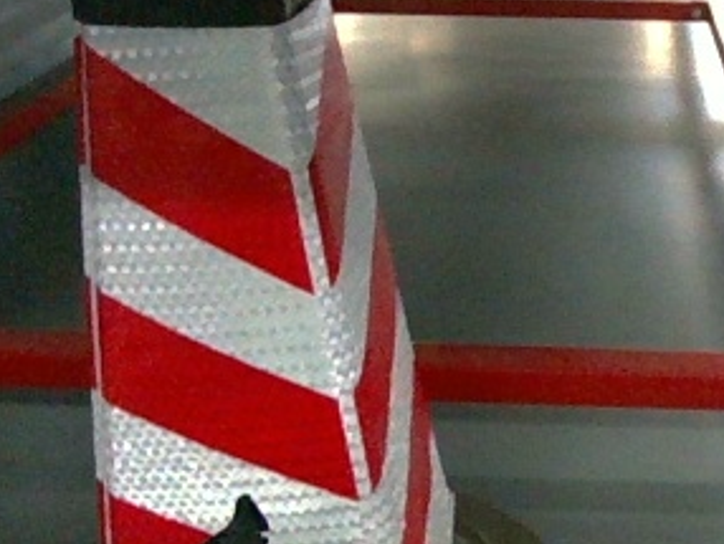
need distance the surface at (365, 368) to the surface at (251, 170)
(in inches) 5.3 inches
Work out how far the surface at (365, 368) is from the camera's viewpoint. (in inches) 23.0 inches
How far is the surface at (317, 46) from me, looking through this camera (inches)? 21.3 inches
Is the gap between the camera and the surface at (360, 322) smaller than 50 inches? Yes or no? yes
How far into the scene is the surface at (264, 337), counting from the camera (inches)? 21.9 inches
